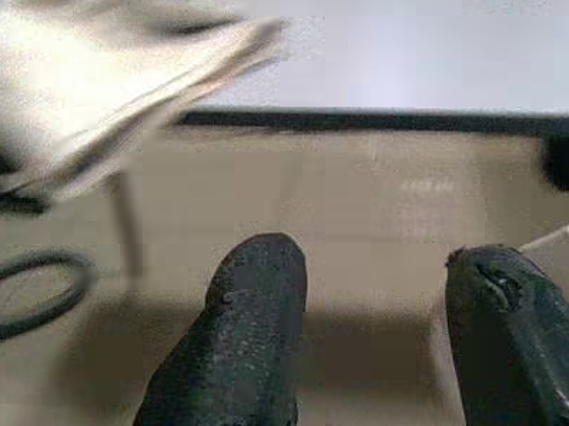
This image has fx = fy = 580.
> Estimate depth: the spot at 42,94. (in cm) Digits only.
41.3
> Depth reading at the spot at 237,261 in cm? Digits only.
8.9
> i need the depth for the spot at 64,126
(in cm) Digits only.
39.5
> Which would the camera see as farther away: the spot at 281,294 or the spot at 161,53?
spot at 161,53
> the depth at the spot at 110,39 in cm? Digits only.
49.9
